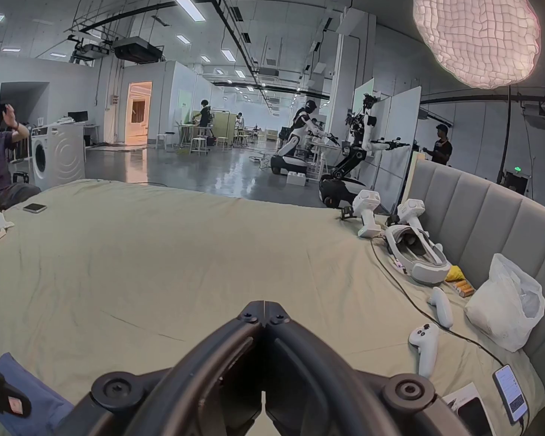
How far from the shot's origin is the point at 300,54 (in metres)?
5.941

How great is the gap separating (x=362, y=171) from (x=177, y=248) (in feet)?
13.107

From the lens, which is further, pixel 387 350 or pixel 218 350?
pixel 387 350

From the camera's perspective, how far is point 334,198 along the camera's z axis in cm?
254.1

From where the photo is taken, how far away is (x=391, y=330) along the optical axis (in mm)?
369

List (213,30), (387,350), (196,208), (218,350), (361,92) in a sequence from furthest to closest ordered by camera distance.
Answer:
(213,30)
(361,92)
(196,208)
(387,350)
(218,350)

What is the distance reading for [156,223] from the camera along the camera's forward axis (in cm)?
64.6

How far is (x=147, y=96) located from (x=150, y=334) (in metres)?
7.880

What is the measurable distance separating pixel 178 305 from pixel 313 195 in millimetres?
2829

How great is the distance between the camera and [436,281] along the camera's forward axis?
1.656ft

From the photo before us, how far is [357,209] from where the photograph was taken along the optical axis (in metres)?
0.862

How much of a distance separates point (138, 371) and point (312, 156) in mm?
4778

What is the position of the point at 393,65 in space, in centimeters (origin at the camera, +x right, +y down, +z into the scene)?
(407.3, -500.8, 504.3)

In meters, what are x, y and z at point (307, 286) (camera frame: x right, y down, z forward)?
(0.085, 0.164, 0.488)

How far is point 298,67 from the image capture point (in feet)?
20.654

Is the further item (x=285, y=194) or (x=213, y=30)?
(x=213, y=30)

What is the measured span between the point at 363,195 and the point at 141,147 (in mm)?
6646

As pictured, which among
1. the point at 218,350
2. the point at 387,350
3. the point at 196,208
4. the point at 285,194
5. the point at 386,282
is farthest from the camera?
the point at 285,194

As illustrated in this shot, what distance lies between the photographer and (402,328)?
37.3 centimetres

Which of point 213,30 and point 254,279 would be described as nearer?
point 254,279

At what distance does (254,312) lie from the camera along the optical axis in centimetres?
9.4

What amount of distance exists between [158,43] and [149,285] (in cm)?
820.6

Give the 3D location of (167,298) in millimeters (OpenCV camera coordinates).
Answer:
(-211, 165, 375)
